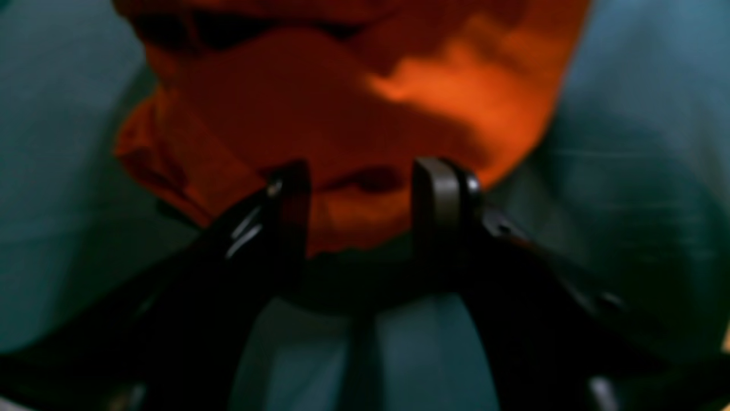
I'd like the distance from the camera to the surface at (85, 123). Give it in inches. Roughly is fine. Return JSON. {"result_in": 7}
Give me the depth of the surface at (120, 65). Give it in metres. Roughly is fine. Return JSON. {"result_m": 0.19}
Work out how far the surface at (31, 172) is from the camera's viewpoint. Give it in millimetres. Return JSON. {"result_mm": 161}
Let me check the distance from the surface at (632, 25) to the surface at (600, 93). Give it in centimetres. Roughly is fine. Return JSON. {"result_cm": 7}
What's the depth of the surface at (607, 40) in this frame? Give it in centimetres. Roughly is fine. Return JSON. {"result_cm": 21}
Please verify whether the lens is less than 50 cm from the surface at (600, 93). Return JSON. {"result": true}
